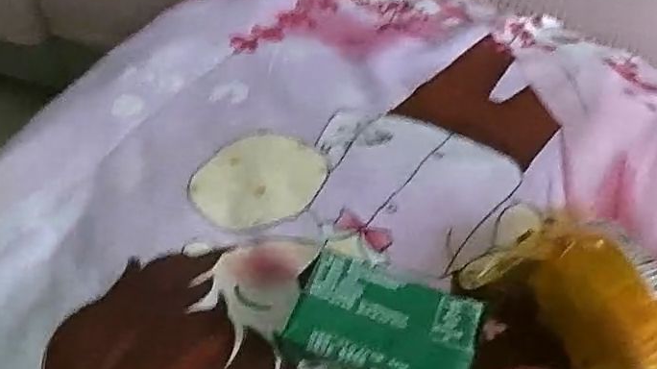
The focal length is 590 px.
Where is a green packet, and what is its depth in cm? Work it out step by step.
Position in the image: (382, 332)
Endpoints: (296, 303), (472, 363)
Apparent size = √((472 - 296)² + (363 - 303)²) = 186 px
Actual size ≈ 6.9 cm
Distance = focal length · actual size / apparent size = 590 · 6.9 / 186 = 21.9 cm
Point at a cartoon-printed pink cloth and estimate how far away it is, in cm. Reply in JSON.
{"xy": [94, 289], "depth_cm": 25.0}
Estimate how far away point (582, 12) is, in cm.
40.8
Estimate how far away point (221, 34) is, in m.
0.361
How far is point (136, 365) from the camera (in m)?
0.228
